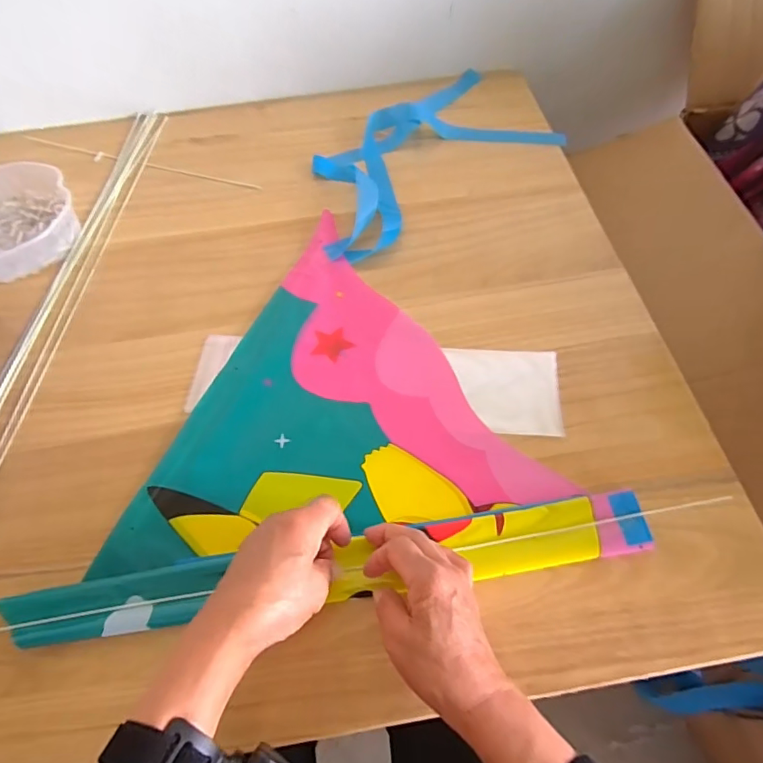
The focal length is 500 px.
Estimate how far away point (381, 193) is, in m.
0.626
